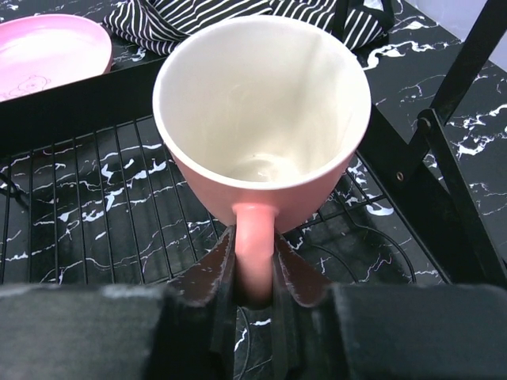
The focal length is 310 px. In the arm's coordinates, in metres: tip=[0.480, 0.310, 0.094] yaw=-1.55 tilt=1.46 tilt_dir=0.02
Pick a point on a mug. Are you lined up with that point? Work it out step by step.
Mug: at (263, 99)
Going straight down, the gripper lands at: (257, 284)
Offset right in the image ≈ 0.006 m
Offset up in the image ≈ 0.062 m
Image right, in the arm's axes = (cos(yaw), sin(yaw)) = (cos(-1.55), sin(-1.55)) = (0.021, -1.000)
Image up, in the arm's axes = (-sin(yaw), cos(yaw)) = (1.000, 0.021)
Move = offset right · image right + offset up · image up = 0.006 · (0.021, -1.000) + 0.062 · (1.000, 0.021) = (0.062, -0.005) m
New position = tip + move = (0.480, 0.310) + (0.062, -0.005) = (0.542, 0.305) m
Length of the move = √(0.062² + (-0.005)²) = 0.062 m
Lined up (within 0.02 m)? 0.062 ≥ 0.02, so no
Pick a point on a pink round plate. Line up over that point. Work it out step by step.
Pink round plate: at (48, 51)
Going straight down, the gripper lands at: (257, 284)
Offset right in the image ≈ -0.244 m
Offset up in the image ≈ 0.277 m
Image right, in the arm's axes = (cos(yaw), sin(yaw)) = (cos(-1.55), sin(-1.55)) = (0.021, -1.000)
Image up, in the arm's axes = (-sin(yaw), cos(yaw)) = (1.000, 0.021)
Move = offset right · image right + offset up · image up = -0.244 · (0.021, -1.000) + 0.277 · (1.000, 0.021) = (0.272, 0.250) m
New position = tip + move = (0.480, 0.310) + (0.272, 0.250) = (0.752, 0.560) m
Length of the move = √(0.272² + 0.250²) = 0.369 m
Already lined up (within 0.02 m)? 0.369 ≥ 0.02, so no
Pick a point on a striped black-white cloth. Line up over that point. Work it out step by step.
Striped black-white cloth: at (154, 24)
Going straight down, the gripper lands at: (257, 284)
Offset right in the image ≈ -0.104 m
Offset up in the image ≈ 0.257 m
Image right, in the arm's axes = (cos(yaw), sin(yaw)) = (cos(-1.55), sin(-1.55)) = (0.021, -1.000)
Image up, in the arm's axes = (-sin(yaw), cos(yaw)) = (1.000, 0.021)
Move = offset right · image right + offset up · image up = -0.104 · (0.021, -1.000) + 0.257 · (1.000, 0.021) = (0.255, 0.109) m
New position = tip + move = (0.480, 0.310) + (0.255, 0.109) = (0.735, 0.419) m
Length of the move = √(0.255² + 0.109²) = 0.277 m
Already lined up (within 0.02 m)? 0.277 ≥ 0.02, so no
